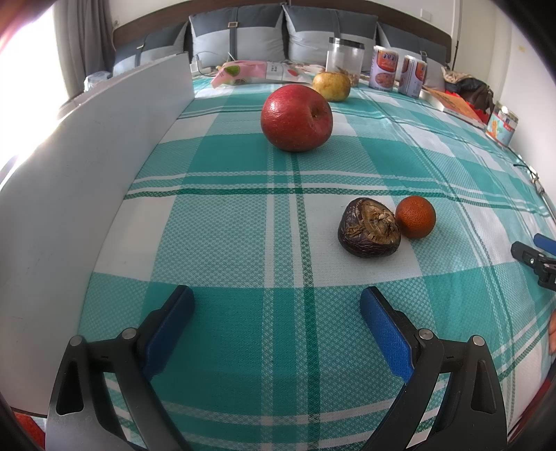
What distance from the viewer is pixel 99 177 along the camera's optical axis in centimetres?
12.7

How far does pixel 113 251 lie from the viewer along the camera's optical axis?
0.130 meters

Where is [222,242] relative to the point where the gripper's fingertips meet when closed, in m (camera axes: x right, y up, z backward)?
(-0.034, 0.026, -0.005)

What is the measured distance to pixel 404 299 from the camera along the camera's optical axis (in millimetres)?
108

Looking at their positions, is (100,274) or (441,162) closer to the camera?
(100,274)

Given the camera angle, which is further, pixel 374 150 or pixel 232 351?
pixel 374 150

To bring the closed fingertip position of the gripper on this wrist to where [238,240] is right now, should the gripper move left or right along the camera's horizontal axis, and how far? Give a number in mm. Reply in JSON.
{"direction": "left", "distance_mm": 24}

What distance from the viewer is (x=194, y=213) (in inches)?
5.96

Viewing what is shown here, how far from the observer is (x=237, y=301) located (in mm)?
112

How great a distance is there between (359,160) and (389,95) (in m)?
0.355

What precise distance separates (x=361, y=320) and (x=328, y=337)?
0.069ft

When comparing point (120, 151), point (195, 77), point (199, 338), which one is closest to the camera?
point (199, 338)

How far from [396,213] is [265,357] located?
0.125 metres

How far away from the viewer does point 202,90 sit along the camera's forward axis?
36.9cm

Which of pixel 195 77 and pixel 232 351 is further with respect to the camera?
pixel 195 77

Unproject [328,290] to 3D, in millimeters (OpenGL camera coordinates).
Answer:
(30, -34, -115)

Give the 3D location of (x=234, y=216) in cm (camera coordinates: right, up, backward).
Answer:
(-2.9, 0.9, -14.9)

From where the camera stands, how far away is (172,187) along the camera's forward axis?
0.170 metres

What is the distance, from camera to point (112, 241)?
135 mm

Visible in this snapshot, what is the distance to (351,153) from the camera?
0.200m

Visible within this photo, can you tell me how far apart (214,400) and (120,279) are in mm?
99

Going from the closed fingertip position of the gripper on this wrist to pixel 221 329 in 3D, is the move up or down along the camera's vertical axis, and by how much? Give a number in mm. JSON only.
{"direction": "down", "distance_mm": 18}

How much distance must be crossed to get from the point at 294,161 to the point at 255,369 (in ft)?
0.549

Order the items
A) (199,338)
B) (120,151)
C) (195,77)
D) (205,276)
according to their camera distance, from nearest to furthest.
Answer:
(199,338), (205,276), (120,151), (195,77)

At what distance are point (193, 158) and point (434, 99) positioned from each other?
2.060 ft

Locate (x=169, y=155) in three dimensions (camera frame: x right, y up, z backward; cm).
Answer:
(-11.6, 8.2, -20.5)

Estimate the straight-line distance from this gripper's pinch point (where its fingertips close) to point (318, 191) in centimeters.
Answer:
8.1
